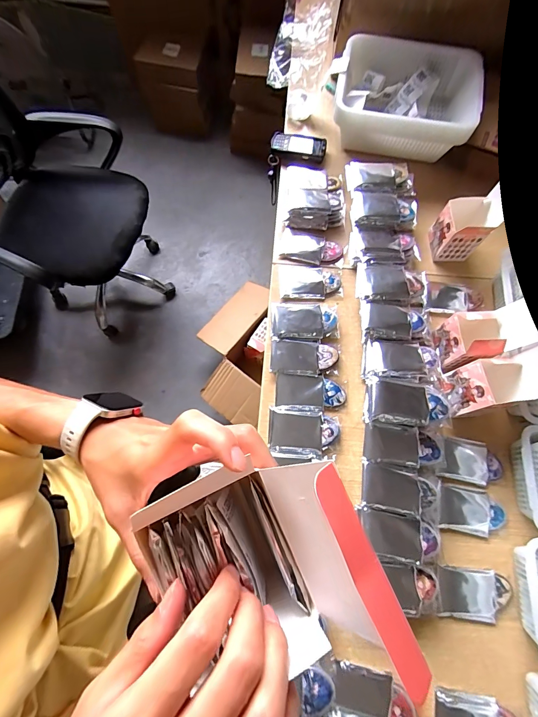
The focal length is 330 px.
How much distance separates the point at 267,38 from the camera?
52.55 inches

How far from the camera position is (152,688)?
14.0cm

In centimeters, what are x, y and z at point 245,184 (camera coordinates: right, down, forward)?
(-12.3, -90.2, 173.1)

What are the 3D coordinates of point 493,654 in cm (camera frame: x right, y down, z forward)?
(40.1, 52.9, 59.7)

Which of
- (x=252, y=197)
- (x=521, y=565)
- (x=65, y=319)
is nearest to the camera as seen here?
(x=521, y=565)

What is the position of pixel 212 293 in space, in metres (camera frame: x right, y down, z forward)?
(-0.269, -0.310, 1.601)

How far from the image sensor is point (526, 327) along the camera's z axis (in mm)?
611

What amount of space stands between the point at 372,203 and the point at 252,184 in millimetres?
1146

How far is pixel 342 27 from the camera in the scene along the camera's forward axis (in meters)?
0.811

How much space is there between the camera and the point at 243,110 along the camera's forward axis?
148.2 cm

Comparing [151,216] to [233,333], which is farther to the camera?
[151,216]

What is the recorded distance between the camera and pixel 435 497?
2.051 ft

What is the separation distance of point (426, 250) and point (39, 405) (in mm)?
840

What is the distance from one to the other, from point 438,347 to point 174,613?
0.708 m

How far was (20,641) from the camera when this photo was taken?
0.798 ft

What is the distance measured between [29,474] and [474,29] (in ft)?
3.927

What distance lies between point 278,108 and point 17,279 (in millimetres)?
1314

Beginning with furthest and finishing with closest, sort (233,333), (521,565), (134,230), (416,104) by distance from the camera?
(233,333), (134,230), (416,104), (521,565)

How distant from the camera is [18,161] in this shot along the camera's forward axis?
3.761 feet

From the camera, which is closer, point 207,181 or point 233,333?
point 233,333

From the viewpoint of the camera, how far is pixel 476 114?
0.730 metres

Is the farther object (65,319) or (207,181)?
(207,181)

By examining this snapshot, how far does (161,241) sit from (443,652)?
1.763 metres
